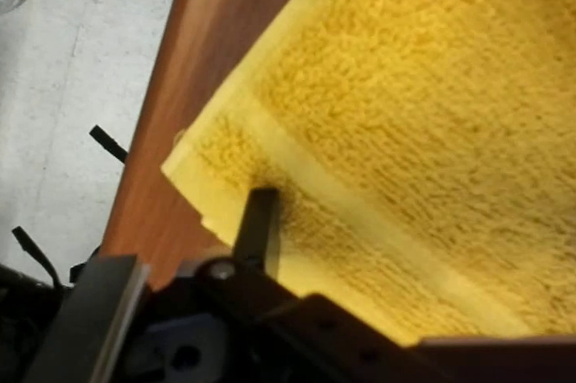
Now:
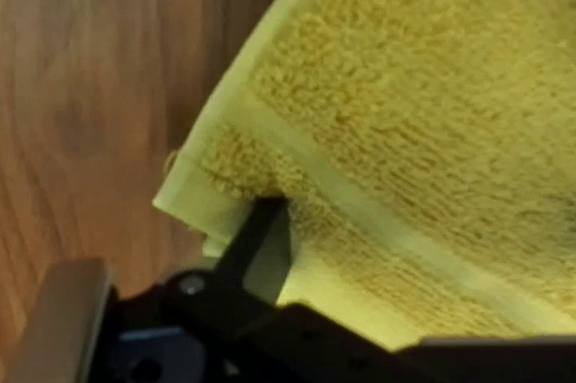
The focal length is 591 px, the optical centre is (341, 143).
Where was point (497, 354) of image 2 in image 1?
on the gripper
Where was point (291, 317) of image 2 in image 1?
on the gripper
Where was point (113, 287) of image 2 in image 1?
on the gripper
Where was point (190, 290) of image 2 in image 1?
on the gripper
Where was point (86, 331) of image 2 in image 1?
on the gripper
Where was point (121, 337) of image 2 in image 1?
on the gripper
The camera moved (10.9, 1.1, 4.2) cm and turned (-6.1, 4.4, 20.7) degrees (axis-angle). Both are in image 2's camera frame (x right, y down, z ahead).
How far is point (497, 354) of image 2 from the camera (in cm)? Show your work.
In image 1: it moves with the camera, so can't triangulate
Depth ≈ 9.3 cm
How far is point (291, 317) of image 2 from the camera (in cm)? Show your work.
In image 1: it moves with the camera, so can't triangulate
Depth ≈ 9.3 cm
